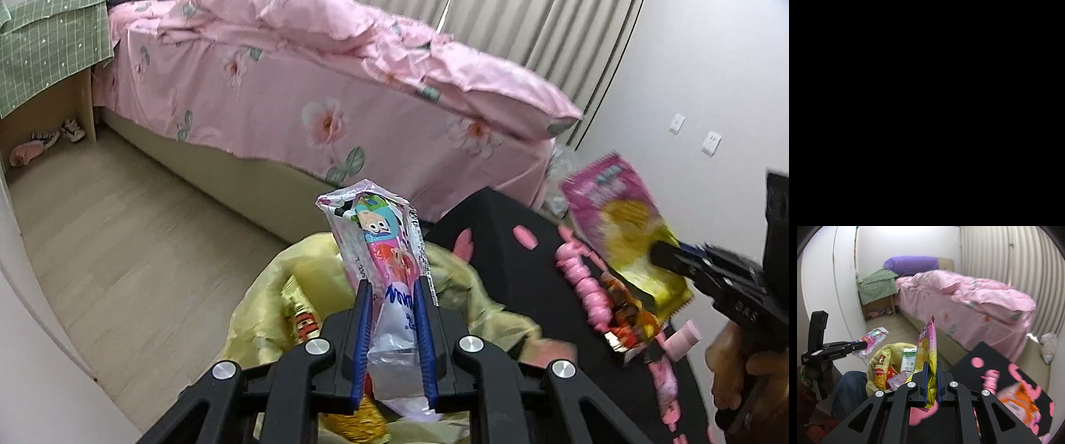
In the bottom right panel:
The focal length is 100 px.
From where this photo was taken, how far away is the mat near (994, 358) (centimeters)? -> 32.4 cm
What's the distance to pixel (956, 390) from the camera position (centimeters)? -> 7.2 cm
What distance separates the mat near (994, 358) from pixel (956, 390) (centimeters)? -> 33.2 cm
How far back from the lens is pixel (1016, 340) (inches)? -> 14.6 in
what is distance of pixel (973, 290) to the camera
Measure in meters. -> 0.541 m
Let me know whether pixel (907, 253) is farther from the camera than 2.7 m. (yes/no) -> No
